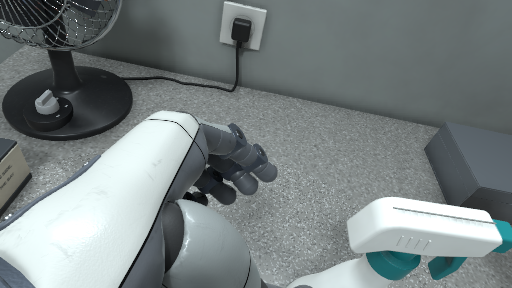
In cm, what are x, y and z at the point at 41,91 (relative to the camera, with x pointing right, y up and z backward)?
(-37.2, 9.1, -55.2)

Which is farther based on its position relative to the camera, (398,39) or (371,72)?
(371,72)

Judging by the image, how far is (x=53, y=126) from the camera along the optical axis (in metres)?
0.510

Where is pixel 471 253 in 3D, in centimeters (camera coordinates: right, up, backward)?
(13.8, -7.0, -20.4)

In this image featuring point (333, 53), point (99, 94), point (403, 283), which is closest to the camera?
point (403, 283)

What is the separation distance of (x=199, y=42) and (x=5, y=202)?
0.440 metres

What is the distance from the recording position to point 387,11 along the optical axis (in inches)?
23.51

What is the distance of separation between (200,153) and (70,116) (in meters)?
0.495

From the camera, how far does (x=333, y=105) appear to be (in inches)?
29.64

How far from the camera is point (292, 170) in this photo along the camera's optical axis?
576 mm

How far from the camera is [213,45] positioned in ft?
2.214

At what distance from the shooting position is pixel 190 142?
124 millimetres

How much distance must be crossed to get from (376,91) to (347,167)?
0.218 m

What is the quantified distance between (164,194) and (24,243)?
0.121 feet

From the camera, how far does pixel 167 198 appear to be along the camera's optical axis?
0.324ft

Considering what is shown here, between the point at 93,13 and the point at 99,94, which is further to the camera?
the point at 99,94

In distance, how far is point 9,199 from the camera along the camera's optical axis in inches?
16.79

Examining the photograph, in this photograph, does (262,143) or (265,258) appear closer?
(265,258)

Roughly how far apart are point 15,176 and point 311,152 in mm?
472

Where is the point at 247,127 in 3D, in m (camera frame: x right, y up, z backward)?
(-0.017, 0.033, -0.637)

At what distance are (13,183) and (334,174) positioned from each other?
0.497 metres

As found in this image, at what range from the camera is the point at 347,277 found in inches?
10.33

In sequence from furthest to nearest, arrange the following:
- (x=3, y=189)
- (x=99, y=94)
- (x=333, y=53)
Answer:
(x=333, y=53)
(x=99, y=94)
(x=3, y=189)
